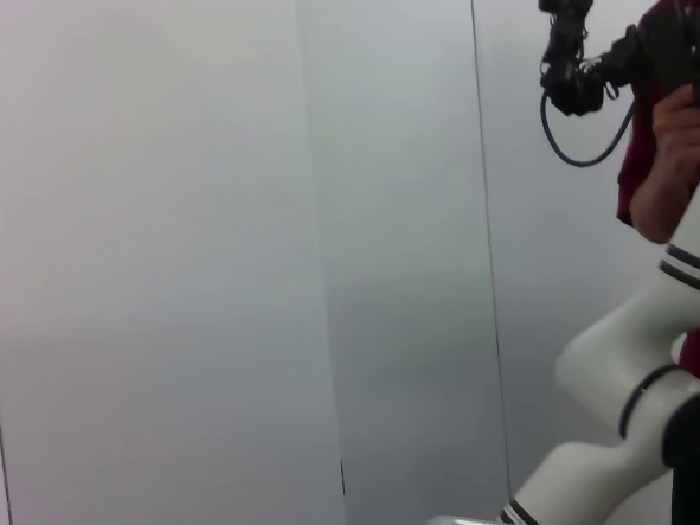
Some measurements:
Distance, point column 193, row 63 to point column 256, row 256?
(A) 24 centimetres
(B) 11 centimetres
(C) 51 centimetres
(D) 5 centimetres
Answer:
A
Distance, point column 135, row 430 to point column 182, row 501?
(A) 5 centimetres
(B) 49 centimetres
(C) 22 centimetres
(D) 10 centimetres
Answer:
D
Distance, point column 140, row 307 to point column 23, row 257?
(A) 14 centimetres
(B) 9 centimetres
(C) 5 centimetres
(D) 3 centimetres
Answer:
A
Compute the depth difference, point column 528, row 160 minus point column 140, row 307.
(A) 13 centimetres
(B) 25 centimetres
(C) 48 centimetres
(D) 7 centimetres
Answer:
C
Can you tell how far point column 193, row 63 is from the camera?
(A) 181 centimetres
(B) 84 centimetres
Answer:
B
